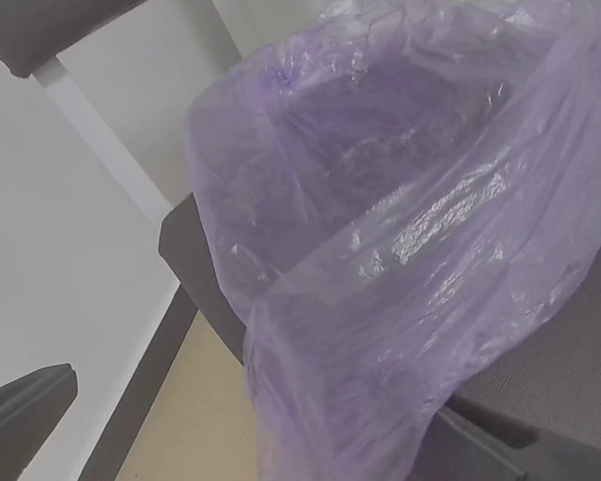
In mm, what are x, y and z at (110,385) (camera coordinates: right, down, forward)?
(-355, 296, 539)

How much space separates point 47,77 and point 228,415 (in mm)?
609

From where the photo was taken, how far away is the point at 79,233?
0.481 m

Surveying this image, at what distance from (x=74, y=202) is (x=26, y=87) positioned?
214mm

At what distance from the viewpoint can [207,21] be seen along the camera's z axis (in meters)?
0.703

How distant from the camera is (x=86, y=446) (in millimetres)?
474

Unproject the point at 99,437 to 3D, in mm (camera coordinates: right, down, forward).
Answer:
(-363, 396, 496)

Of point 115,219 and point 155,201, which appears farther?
point 115,219

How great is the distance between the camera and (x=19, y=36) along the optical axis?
0.144 metres

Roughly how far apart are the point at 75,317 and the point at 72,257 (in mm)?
110

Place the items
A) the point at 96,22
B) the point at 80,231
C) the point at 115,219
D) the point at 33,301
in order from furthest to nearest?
the point at 115,219, the point at 80,231, the point at 33,301, the point at 96,22

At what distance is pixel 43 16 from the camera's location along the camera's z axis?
0.149 metres

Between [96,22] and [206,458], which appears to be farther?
[206,458]

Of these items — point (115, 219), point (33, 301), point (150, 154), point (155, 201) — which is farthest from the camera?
point (150, 154)

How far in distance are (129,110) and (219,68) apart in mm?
303

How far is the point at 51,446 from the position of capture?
1.346ft

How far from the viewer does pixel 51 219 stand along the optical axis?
430mm

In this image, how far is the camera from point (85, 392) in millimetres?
486

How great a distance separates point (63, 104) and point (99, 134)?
4.0cm

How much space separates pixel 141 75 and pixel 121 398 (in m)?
0.676

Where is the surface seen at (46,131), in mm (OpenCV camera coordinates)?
(-407, -176, 404)

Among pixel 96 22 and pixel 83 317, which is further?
pixel 83 317

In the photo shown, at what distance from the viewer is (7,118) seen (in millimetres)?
342
